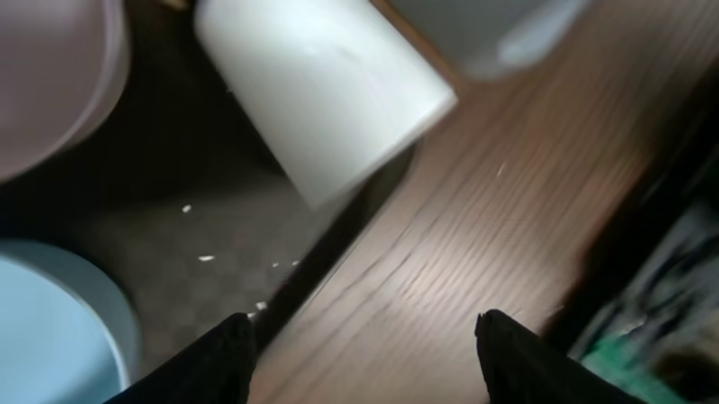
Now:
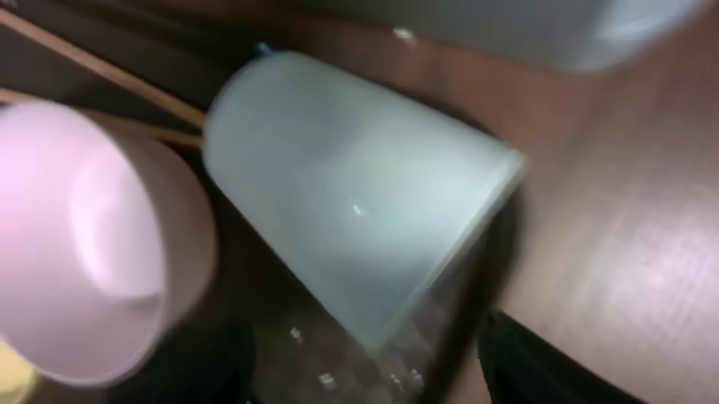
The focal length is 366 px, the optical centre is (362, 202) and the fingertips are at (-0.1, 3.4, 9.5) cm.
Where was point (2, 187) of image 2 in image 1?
out of view
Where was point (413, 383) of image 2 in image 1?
[289, 267]
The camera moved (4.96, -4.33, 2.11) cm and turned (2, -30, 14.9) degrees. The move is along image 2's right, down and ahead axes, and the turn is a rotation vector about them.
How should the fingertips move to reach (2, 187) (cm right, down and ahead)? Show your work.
Match in image 1: out of view, so can't triangulate
Depth ≈ 16.5 cm
Right of the camera ≈ -16.4 cm
Down from the camera ≈ -0.7 cm
From the fingertips = (right, down, depth) - fingertips = (-16.4, -0.7, 16.5) - (-0.1, 3.4, 9.5) = (-16.3, -4.1, 7.0) cm
Between the fingers? no
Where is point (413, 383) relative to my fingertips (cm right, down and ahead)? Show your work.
Match in image 1: (289, 267)
Lens distortion: small
Corrected for the turn = (289, 267) rotated by (-2, 30, -14.9) degrees = (507, 275)
Parallax in y = 275 - 383 = -108 px
Pixels from centre = 275 - 202 = 73 px
Depth = (focal length * move down - pixels from centre * move ahead) / parallax = (366 * (-4.33) - 73 * 2.11) / (-108) = (-1584.78 - 154.03) / (-108) = -1738.81 / (-108) = 16.1 cm
Right of the camera = (x - centre x) * depth / focal length = (413 - 362) * 16.1 / 366 = 2.2 cm
Down from the camera = (y - centre y) * depth / focal length = (383 - 202) * 16.1 / 366 = 8.0 cm
From the fingertips = (right, down, depth) - fingertips = (2.2, 8.0, 16.1) - (-0.1, 3.4, 9.5) = (2.3, 4.6, 6.6) cm
Between the fingers? no
